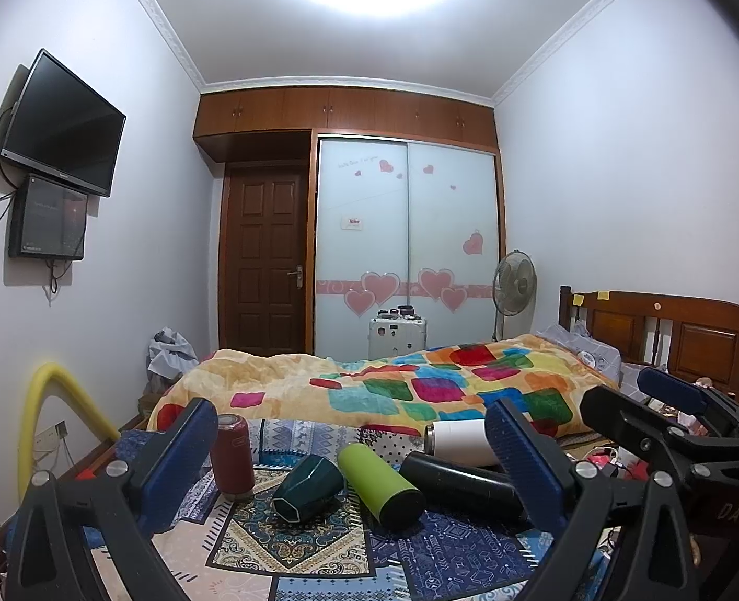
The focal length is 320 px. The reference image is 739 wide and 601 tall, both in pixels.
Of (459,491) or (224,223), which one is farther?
(224,223)

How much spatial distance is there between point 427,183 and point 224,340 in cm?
227.8

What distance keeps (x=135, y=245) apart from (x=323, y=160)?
148.7cm

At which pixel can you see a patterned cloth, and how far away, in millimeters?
(330, 572), 250 millimeters

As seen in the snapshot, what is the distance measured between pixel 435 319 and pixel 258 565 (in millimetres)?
2256

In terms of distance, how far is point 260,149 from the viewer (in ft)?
8.275

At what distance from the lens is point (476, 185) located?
2.408 metres

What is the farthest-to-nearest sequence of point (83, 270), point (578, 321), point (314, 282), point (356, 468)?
point (314, 282) > point (578, 321) > point (83, 270) > point (356, 468)

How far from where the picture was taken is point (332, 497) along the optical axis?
1.216 ft

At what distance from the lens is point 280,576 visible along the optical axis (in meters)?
0.235

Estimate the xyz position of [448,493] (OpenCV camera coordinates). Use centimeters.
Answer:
(10.8, 25.3, 36.1)

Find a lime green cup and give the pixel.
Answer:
[382, 484]

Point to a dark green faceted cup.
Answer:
(306,487)

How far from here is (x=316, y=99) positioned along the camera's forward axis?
2.194 m

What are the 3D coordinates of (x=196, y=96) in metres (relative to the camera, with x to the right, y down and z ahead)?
(-1.405, -1.716, 1.991)

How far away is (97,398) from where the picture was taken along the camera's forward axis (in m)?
1.063

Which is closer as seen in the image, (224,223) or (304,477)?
(304,477)

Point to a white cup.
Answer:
(458, 440)

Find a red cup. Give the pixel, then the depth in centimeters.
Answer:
[232,454], 35.9 centimeters

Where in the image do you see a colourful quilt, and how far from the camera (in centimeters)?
[403,389], 94.5 centimeters

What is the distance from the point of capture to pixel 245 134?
2183 mm

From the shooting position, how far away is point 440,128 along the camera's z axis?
7.631 ft

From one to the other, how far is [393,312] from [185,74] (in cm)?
241.7
